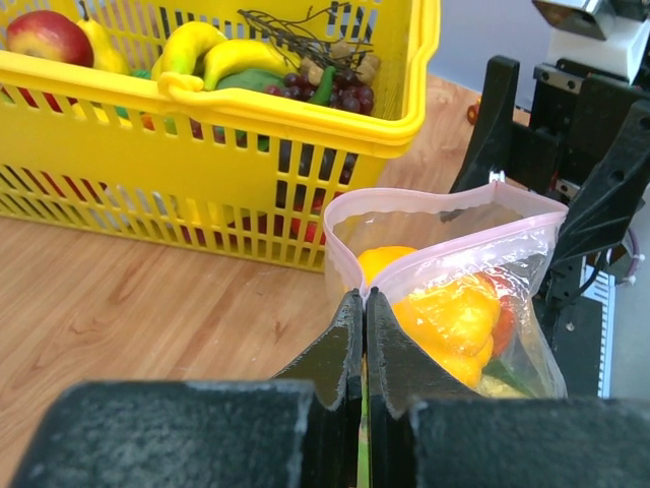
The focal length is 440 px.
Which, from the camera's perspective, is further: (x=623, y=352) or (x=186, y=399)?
(x=623, y=352)

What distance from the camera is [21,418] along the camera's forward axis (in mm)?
384

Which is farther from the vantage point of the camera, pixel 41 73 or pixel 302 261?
pixel 302 261

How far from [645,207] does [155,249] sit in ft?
2.140

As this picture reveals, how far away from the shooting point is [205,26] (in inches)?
20.16

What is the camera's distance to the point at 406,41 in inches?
13.85

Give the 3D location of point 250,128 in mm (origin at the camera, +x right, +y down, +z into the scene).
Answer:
(-46, -72, 281)

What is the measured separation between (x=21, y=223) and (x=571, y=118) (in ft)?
1.735

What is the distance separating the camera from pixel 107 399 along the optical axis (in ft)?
0.115

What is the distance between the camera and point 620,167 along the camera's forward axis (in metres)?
0.241

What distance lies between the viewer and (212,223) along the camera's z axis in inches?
16.61

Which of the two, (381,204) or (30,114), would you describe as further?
(30,114)

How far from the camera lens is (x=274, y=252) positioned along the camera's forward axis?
1.500ft

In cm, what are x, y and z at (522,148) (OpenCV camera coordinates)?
(15.0, -7.2, 32.1)

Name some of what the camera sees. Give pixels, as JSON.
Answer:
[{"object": "pink zipper", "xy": [439, 196]}]

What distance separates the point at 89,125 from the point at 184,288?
18.9 cm

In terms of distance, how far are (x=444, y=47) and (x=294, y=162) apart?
56.0cm

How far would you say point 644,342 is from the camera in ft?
1.533
